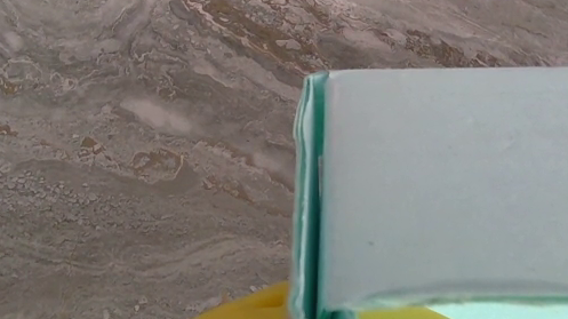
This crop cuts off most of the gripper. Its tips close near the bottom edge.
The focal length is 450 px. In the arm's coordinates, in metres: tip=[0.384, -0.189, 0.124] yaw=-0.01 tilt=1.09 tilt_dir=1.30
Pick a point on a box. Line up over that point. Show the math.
Box: at (492, 184)
Spot straight below the gripper: (320, 307)
Offset right in the picture ≈ -0.001 m
Offset up in the picture ≈ 0.004 m
Picture right, in the arm's axes = (cos(yaw), sin(yaw)) = (cos(-0.01), sin(-0.01)) = (1.000, -0.010)
Picture up, in the arm's axes = (-sin(yaw), cos(yaw)) = (0.010, 1.000)
Move = offset right * picture right + offset up * picture up = -0.001 * (1.000, -0.010) + 0.004 * (0.010, 1.000) = (-0.001, 0.004) m
Goal = tip + move = (0.384, -0.189) + (-0.001, 0.004) = (0.383, -0.185) m
Distance to move = sqrt((-0.001)^2 + 0.004^2) = 0.004 m
Lined up to begin with (within 0.02 m)? 0.004 < 0.02, so yes
